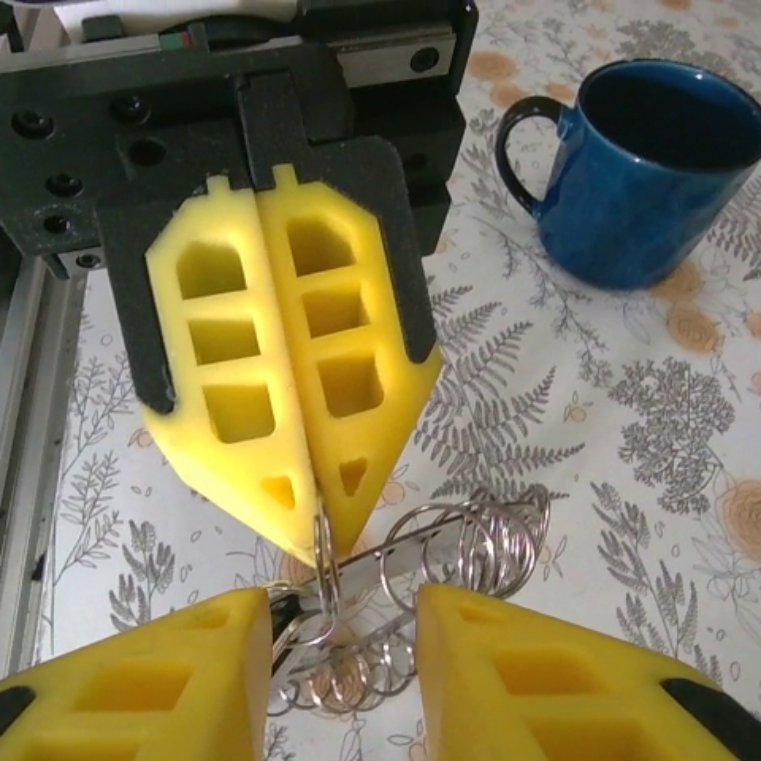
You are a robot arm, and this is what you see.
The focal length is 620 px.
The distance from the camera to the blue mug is 33.0cm.
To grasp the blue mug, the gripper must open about 10.0cm.
